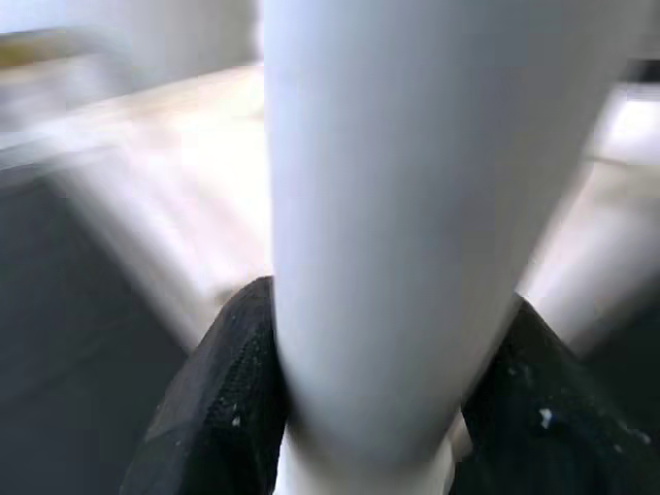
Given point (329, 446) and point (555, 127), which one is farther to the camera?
point (329, 446)

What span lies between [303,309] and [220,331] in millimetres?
17

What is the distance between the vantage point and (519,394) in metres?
0.061

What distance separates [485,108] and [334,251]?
0.96 inches

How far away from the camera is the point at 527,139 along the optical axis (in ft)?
0.162

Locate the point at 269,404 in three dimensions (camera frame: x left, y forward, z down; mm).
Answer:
(10, 66, 25)

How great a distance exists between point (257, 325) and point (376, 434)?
2.5 cm

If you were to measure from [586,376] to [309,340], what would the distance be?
4.0 centimetres

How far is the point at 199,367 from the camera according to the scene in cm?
6.2

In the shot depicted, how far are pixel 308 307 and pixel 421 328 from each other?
0.015m

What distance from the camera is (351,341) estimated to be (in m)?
0.057

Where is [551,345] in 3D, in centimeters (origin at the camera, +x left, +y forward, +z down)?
(-3.3, 6.2, 1.5)

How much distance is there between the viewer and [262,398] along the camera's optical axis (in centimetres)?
6.3

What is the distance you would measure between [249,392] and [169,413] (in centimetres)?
1.1

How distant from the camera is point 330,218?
5.2 centimetres

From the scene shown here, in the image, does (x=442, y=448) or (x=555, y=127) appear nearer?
(x=555, y=127)

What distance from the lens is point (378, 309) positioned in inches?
2.12

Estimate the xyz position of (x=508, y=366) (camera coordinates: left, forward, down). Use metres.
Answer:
(-0.026, 0.062, 0.018)

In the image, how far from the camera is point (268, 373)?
6.5 cm

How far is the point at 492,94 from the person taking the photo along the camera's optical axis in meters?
0.047
